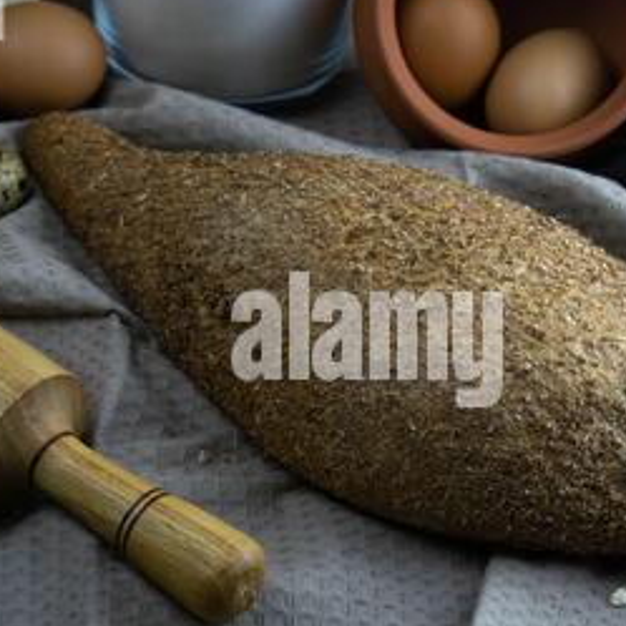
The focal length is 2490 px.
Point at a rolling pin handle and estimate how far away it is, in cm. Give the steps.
Position in the image: (154, 531)
Edges: (41, 453), (255, 599)
Span in pixels = sqrt((255 - 41)^2 + (599 - 453)^2) = 259 px
Physical span ≈ 7.7 cm
Depth = focal length * physical span / span in pixels = 2490 * 7.7 / 259 = 74.0 cm
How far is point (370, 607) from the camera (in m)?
0.747
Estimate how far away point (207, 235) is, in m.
0.818
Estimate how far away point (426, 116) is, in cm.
89.2
